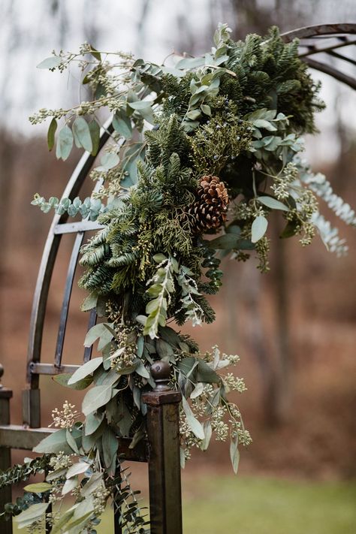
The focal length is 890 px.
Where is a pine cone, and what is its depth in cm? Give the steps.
Pixel: (209, 205)
Edge pixels: (202, 231), (216, 176)
Apparent size = √((216 - 202)² + (231 - 176)²) = 57 px
True size ≈ 9.0 cm
Depth = focal length · true size / apparent size = 890 · 9.0 / 57 = 140.5 cm
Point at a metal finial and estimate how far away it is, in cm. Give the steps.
Pixel: (161, 375)
Edge pixels: (159, 360), (162, 390)
Apparent size = √((162 - 159)² + (390 - 360)²) = 30 px
True size ≈ 4.7 cm
Depth = focal length · true size / apparent size = 890 · 4.7 / 30 = 139.4 cm
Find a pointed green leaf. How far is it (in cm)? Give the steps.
Pixel: (192, 420)
Edge pixels: (182, 398), (202, 438)
Apparent size = √((202 - 182)² + (438 - 398)²) = 45 px
True size ≈ 7.0 cm
Depth = focal length · true size / apparent size = 890 · 7.0 / 45 = 138.4 cm
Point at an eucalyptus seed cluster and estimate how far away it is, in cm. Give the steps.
Pixel: (124, 348)
Edge pixels: (119, 370), (128, 326)
Apparent size = √((128 - 119)² + (370 - 326)²) = 45 px
True size ≈ 7.0 cm
Depth = focal length · true size / apparent size = 890 · 7.0 / 45 = 138.4 cm
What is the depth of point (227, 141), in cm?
145.3
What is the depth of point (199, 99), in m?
1.463
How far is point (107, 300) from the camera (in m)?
1.441
